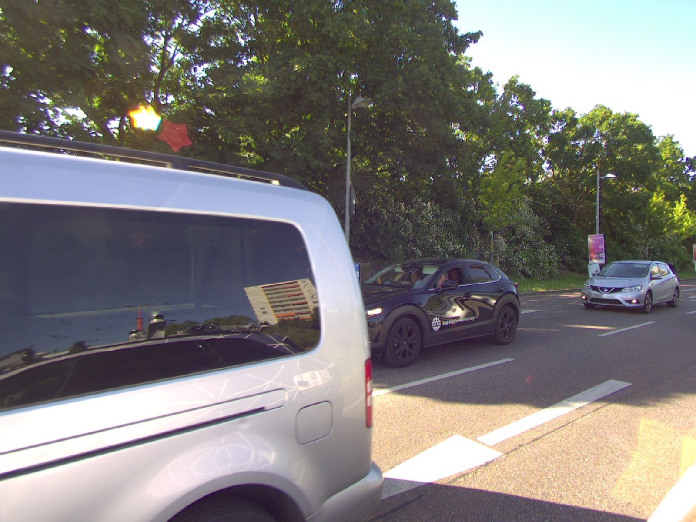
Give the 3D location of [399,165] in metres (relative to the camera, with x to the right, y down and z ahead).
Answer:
(1.81, -3.19, 14.99)

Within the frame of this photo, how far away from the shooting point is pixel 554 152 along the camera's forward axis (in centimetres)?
2779

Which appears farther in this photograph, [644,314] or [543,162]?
[543,162]

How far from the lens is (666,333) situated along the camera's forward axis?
8.67 m

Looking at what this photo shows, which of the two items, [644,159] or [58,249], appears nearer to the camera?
[58,249]

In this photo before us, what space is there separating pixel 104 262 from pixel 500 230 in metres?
26.7

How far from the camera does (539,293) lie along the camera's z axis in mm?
18578

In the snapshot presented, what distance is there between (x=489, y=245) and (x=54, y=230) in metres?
25.0

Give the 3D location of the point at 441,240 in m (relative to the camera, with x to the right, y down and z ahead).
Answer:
(4.82, -1.00, 21.92)

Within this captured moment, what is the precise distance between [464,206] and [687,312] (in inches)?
552

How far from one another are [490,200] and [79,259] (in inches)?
921

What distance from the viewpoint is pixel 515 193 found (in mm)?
26502

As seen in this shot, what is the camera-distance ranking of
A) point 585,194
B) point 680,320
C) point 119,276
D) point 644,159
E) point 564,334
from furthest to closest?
point 585,194 → point 644,159 → point 680,320 → point 564,334 → point 119,276

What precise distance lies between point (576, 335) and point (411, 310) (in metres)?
4.25

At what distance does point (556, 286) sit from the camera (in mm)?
20248

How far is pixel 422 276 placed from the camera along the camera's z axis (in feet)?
26.1

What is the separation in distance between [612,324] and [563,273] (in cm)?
1886

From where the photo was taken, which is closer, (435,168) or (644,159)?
(435,168)

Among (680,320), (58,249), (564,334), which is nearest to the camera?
(58,249)

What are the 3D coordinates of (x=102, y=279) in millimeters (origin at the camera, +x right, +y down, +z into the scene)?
(-777, 55, 1386)

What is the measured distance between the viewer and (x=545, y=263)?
78.9 ft

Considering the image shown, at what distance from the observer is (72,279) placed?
1.25 meters

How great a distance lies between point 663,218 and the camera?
3506 cm
